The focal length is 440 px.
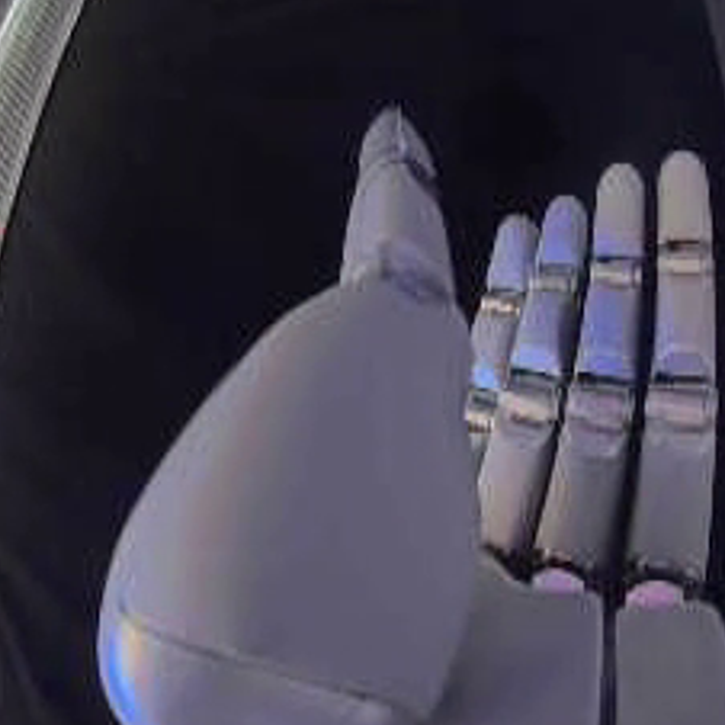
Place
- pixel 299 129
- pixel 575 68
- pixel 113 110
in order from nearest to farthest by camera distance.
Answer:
pixel 575 68 → pixel 299 129 → pixel 113 110

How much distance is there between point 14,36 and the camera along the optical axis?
35.54 inches

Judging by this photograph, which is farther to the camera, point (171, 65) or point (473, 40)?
point (171, 65)

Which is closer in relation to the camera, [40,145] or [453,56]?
[453,56]

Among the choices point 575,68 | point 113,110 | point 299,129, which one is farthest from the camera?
point 113,110

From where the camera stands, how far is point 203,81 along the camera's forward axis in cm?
80.0

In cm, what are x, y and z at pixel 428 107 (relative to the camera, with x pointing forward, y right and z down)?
(63.7, 10.5, -32.4)

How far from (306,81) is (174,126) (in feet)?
1.007

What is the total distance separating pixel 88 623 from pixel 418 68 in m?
1.046

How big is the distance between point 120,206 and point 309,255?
48.3 centimetres

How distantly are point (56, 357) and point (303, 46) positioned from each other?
0.755 m

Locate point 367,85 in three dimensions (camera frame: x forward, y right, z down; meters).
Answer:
(0.677, 0.007, -0.377)

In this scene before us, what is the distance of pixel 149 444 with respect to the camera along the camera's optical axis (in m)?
0.722

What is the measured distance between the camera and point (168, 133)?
0.810 meters

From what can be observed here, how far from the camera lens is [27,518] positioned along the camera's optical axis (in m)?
0.813

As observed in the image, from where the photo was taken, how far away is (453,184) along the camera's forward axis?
0.609m

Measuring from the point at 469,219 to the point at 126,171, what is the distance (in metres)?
0.735

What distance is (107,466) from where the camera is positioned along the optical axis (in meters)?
0.749

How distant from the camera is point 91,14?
1.025 meters

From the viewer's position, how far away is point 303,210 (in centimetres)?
68.2

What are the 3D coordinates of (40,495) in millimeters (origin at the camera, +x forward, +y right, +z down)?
(806, -714, 258)

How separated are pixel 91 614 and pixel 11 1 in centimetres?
137.4

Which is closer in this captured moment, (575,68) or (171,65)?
(575,68)
